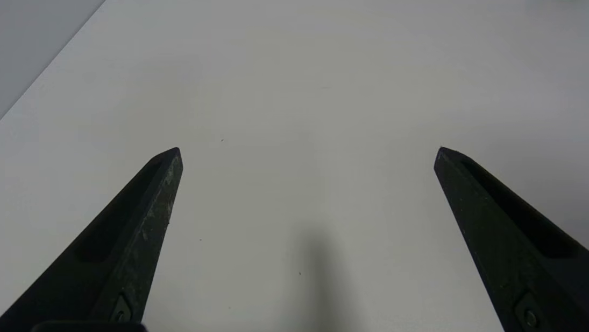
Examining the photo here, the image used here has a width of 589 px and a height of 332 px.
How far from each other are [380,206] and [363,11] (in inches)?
12.73

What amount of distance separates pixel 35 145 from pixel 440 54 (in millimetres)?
441

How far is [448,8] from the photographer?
47.7 cm

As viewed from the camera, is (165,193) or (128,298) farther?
(165,193)

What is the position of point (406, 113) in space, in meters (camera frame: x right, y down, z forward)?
(0.108, -0.051, 0.339)

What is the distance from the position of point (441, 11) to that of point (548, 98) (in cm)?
19.8

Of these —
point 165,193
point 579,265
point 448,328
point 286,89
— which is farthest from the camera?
point 286,89

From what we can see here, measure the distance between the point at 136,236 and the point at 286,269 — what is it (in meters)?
0.169

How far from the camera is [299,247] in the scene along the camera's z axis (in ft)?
0.824

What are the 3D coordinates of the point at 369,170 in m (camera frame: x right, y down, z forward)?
(0.062, 0.004, 0.295)

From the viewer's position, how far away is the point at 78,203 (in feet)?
0.917

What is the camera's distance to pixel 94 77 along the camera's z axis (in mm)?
397

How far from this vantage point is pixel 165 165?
0.109 m

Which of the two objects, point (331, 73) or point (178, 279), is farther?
point (331, 73)

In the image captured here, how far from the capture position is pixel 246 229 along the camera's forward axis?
26.1 centimetres

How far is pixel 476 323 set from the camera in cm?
21.5

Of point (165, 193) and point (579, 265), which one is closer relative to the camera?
point (579, 265)

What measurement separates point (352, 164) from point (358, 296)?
0.369ft

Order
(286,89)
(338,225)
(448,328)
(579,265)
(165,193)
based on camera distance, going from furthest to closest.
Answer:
1. (286,89)
2. (338,225)
3. (448,328)
4. (165,193)
5. (579,265)

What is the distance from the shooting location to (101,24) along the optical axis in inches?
19.09

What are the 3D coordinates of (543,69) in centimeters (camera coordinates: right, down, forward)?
(26.5, -10.3, 37.7)

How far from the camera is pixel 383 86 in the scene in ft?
1.206

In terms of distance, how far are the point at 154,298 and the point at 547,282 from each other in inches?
8.77
